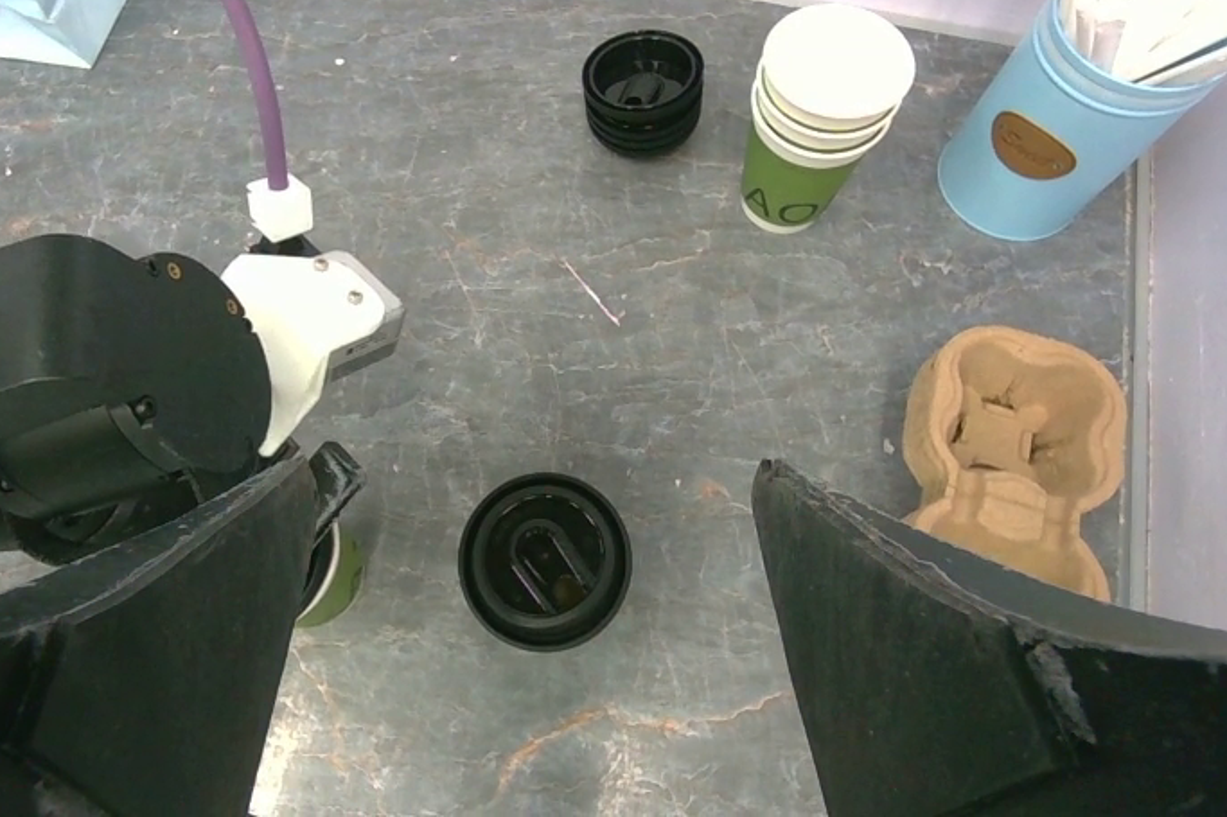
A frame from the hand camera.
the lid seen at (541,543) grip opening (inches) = 3.4
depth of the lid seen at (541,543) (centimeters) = 39.0
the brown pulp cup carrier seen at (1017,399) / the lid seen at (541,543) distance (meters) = 0.310
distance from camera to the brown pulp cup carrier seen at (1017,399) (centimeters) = 47.1
